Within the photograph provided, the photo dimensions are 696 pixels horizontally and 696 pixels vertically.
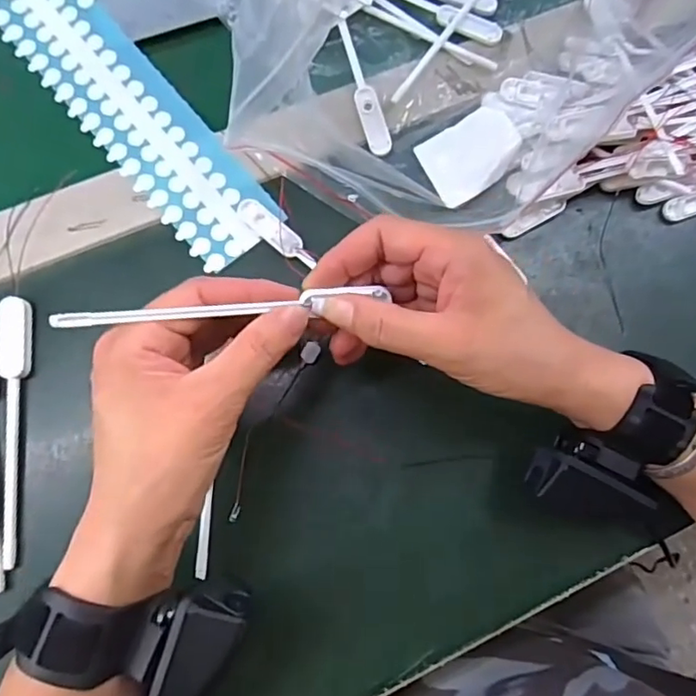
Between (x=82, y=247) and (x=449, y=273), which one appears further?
(x=82, y=247)

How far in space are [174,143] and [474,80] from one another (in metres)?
0.197

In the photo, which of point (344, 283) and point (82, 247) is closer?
point (344, 283)

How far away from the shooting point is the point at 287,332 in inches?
10.41

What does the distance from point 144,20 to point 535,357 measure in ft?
1.056

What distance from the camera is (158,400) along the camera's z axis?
0.813ft

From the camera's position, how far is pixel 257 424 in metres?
0.335

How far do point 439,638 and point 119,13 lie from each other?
0.423 meters

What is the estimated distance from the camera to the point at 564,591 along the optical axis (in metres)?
0.315

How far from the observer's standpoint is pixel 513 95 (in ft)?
1.160

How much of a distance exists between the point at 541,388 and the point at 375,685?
191 mm

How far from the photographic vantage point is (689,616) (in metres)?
0.989

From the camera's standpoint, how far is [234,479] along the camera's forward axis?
33.1 cm

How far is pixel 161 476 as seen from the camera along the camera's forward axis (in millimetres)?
237

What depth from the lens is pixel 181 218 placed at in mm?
357

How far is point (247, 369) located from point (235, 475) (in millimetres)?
104

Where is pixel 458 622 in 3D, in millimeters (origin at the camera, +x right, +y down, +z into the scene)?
(63, 156, 313)

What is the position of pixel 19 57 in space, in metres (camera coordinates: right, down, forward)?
(-0.199, -0.178, 0.376)

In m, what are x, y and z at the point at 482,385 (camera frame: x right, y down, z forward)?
(0.063, 0.017, 0.259)

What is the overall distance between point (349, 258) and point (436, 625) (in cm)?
21.0

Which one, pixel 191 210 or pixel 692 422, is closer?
pixel 692 422
